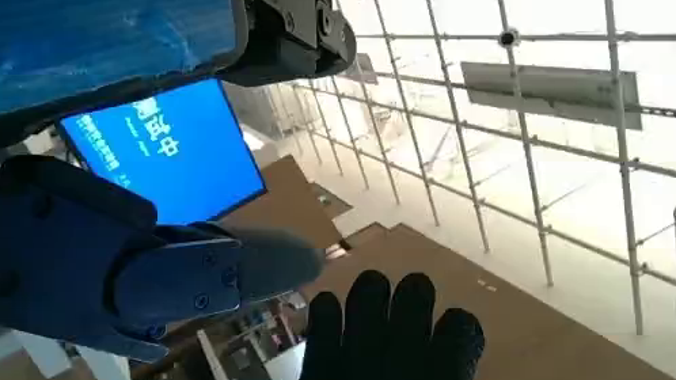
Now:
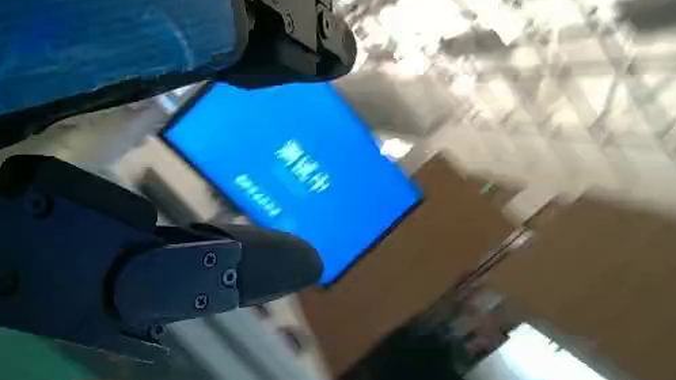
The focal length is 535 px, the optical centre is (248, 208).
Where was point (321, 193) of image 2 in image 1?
[170, 156]
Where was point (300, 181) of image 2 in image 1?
[151, 138]
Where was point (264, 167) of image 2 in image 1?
[115, 113]
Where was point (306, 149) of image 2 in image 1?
[163, 109]
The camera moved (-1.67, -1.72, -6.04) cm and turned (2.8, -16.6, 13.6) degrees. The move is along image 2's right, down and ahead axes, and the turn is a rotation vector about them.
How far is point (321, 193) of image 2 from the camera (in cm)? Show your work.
Same point in image 1: (170, 156)
Lens distortion: small
With the camera's turn undone = (170, 156) rotated by (-2.8, 16.6, -13.6) degrees = (318, 184)
Shift in y = 184 - 193 = -9 px, too small to triangulate
Estimated depth ≈ 120.4 cm
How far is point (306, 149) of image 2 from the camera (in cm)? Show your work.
Same point in image 1: (163, 109)
Lens distortion: small
With the camera's turn undone = (163, 109) rotated by (-2.8, 16.6, -13.6) degrees = (300, 141)
Shift in y = 141 - 149 = -8 px, too small to triangulate
Estimated depth ≈ 116.9 cm
